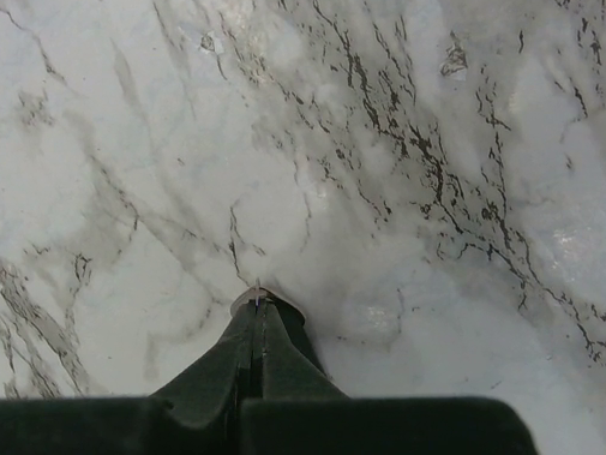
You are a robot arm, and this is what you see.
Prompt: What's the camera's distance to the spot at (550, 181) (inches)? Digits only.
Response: 5.1

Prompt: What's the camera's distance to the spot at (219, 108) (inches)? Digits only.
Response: 5.8

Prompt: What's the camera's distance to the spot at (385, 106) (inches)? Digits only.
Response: 5.3

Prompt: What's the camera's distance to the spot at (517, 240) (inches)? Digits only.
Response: 5.3

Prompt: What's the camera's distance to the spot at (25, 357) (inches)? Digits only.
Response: 8.3

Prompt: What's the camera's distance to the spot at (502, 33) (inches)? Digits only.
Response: 4.8

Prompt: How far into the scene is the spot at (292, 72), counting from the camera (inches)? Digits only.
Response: 5.4

